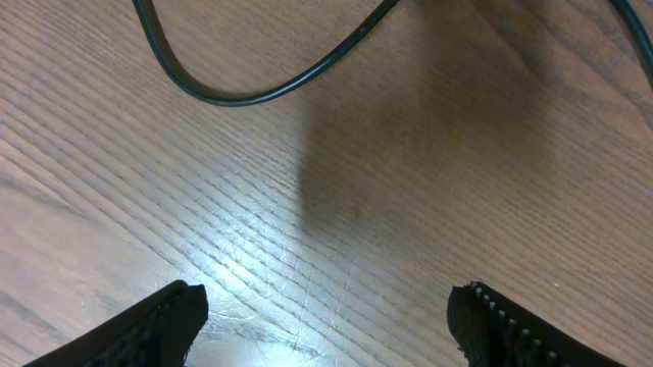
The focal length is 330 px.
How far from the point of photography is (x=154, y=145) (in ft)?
0.565

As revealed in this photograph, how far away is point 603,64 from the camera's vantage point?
16.4 cm

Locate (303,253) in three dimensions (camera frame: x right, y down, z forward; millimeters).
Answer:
(-13, 37, 176)

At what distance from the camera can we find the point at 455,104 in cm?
16.7

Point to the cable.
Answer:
[235,99]

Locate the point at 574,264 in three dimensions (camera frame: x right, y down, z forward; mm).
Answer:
(131, 43, 174)

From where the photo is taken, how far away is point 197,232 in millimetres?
176

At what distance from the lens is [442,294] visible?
17.7 cm

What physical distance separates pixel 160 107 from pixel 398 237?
141mm

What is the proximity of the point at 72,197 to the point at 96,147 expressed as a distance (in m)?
0.031

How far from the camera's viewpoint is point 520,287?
0.176 m

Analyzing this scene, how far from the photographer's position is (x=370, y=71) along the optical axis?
0.166 m

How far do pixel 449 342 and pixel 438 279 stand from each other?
0.036m

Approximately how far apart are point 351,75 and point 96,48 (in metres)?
0.131

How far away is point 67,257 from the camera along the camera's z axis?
0.179 metres
